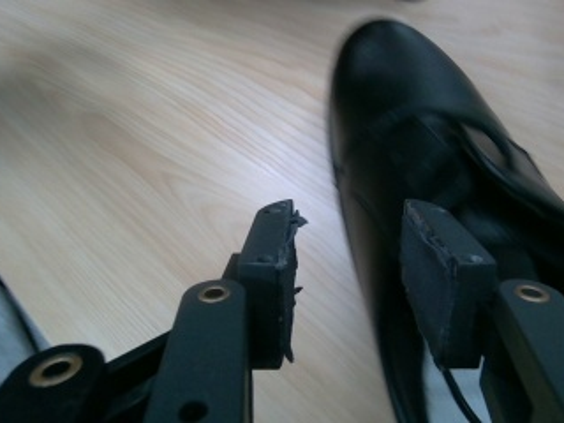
**Question:** Looking at this photo, what's the depth of the spot at <27, 192> (m)?
**Answer:** Looks like 0.329 m.

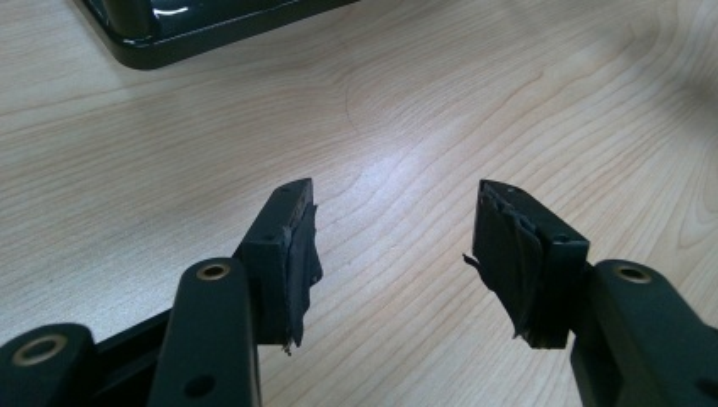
**Question:** Looking at this photo, what's the depth of the spot at <395, 185> (m)?
**Answer:** Looks like 0.169 m.

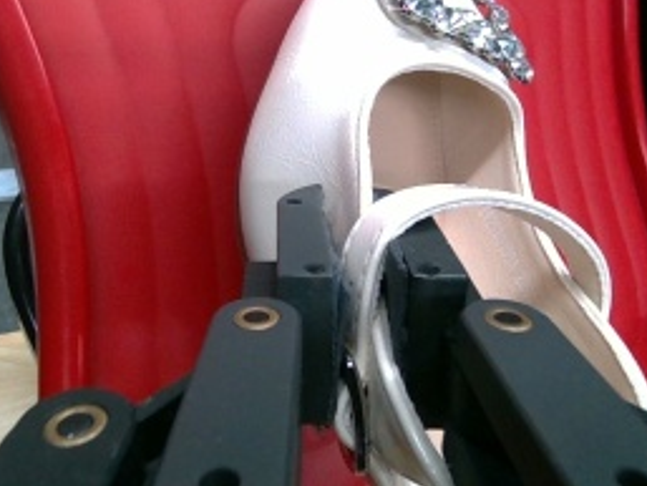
**Question:** Looking at this photo, what's the depth of the spot at <278, 144> (m)?
**Answer:** Looks like 0.132 m.

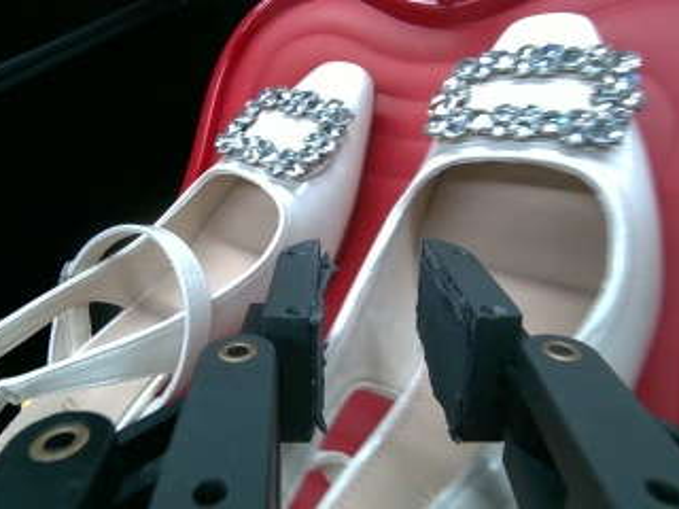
**Question:** Looking at this photo, what's the depth of the spot at <671, 391> (m)?
**Answer:** Looks like 0.131 m.

